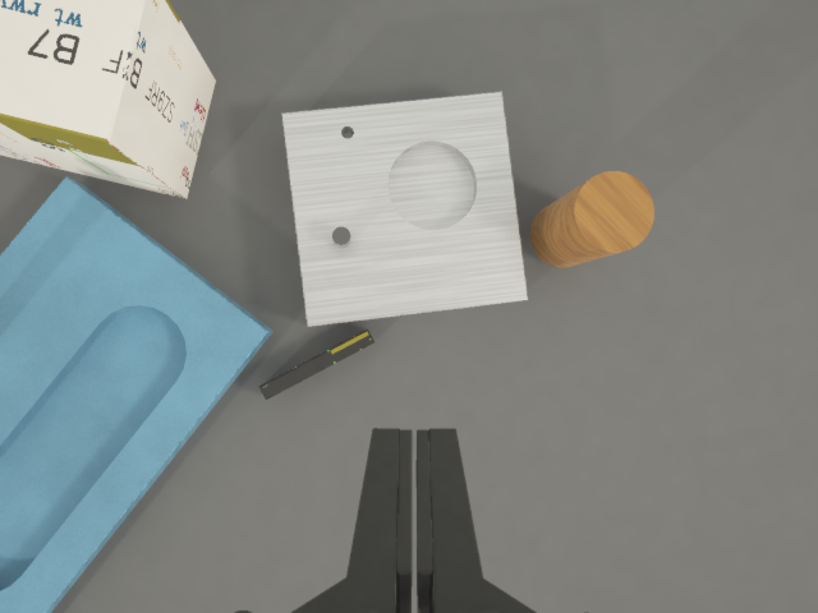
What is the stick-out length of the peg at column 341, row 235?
~1cm
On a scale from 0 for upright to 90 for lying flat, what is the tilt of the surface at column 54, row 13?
~90°
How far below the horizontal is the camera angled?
~86°
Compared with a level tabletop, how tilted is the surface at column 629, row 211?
~0°
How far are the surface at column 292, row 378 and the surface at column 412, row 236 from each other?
~8cm
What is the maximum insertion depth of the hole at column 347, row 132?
~1cm
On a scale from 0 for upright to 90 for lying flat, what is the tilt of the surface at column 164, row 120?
~0°
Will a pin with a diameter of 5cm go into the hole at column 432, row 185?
nope
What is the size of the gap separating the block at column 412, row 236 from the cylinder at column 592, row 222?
~1cm
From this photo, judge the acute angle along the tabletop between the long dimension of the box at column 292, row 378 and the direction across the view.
~28°
